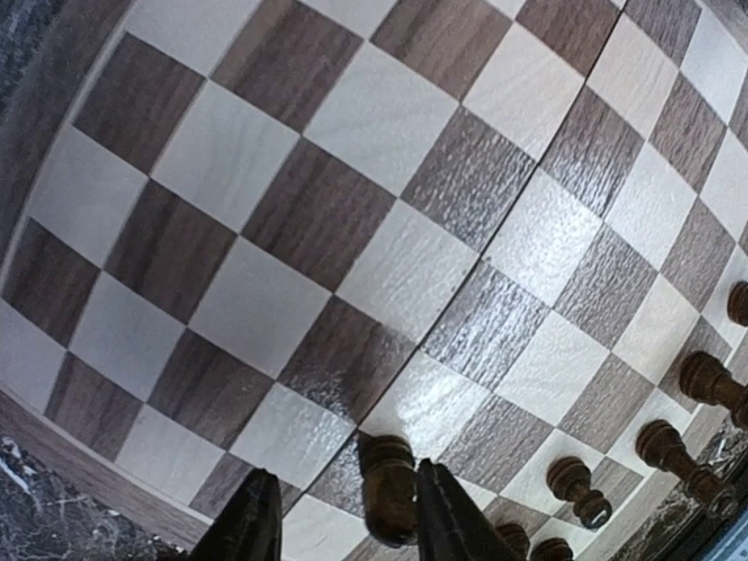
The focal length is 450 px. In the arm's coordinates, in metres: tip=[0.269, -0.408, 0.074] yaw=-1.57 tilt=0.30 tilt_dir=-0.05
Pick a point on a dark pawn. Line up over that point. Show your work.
Dark pawn: pixel (569, 476)
Where the gripper would land: (346, 418)
Error right in the image: about 0.074 m
Error up in the image: about -0.027 m
Image right, in the arm's axes = (cos(yaw), sin(yaw)) = (cos(-1.57), sin(-1.57)) = (0.001, -1.000)
Image up, in the arm's axes = (-sin(yaw), cos(yaw)) = (1.000, 0.001)
Move = error right * image right + error up * image up = 0.074 * (0.001, -1.000) + (-0.027) * (1.000, 0.001) = (-0.027, -0.074) m
Target = tip + move = (0.269, -0.408) + (-0.027, -0.074) = (0.242, -0.482) m
Distance to move = sqrt((-0.027)^2 + (-0.074)^2) = 0.079 m
Lined up to begin with (within 0.02 m)? 0.079 >= 0.02, so no
